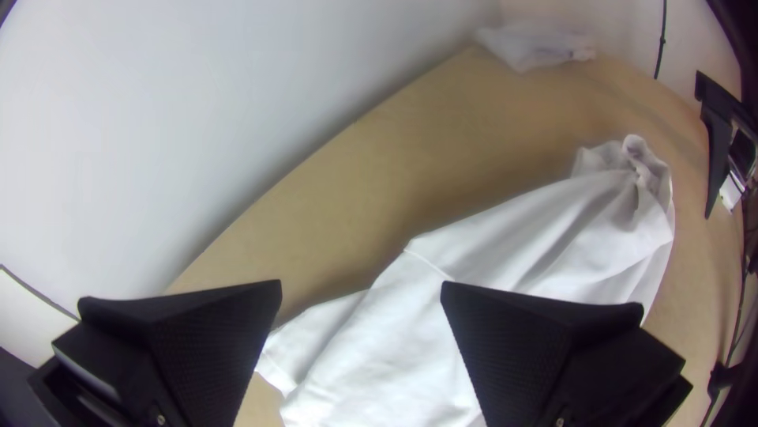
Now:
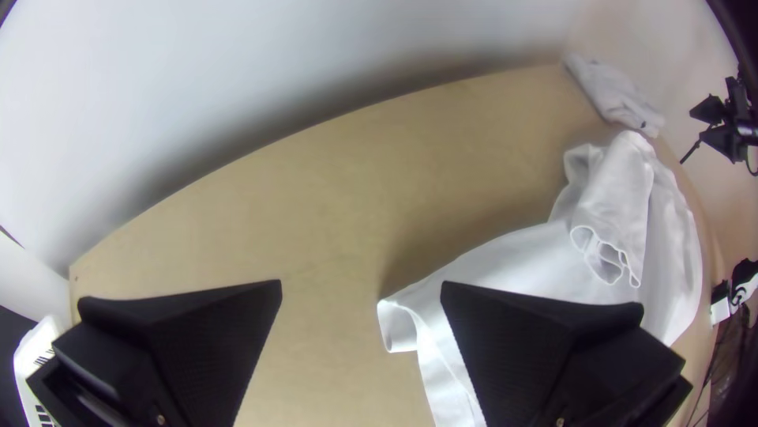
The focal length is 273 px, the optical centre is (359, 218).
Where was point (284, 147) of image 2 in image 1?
[260, 204]
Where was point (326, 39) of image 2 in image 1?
[278, 118]
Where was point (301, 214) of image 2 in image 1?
[272, 240]
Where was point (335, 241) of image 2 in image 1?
[290, 249]
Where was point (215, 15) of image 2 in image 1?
[195, 131]
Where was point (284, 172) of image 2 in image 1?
[261, 219]
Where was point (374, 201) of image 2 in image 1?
[311, 219]
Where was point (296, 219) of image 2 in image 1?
[270, 244]
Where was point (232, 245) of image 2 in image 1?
[238, 270]
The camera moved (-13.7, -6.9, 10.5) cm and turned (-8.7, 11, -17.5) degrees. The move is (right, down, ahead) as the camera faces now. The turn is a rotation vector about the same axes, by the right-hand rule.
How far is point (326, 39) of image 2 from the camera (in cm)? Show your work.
Same point in image 1: (278, 118)
Lens distortion: too large to triangulate
Depth ≈ 37.3 cm
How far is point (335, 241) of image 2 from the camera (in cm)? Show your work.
Same point in image 1: (290, 249)
Lens distortion: small
Corrected for the turn = (290, 249) rotated by (8.7, -11, 17.5) degrees = (231, 176)
Disparity in x = 231 − 335 = -104 px
Pixels from centre = 231 − 359 = -128 px
Depth = (focal length × move right − pixels from centre × move ahead) / disparity = (273 × (-13.7) − (-128) × 10.5) / (-104) = (-3740.1 − (-1344)) / (-104) = -2396.1 / (-104) = 23.0 cm
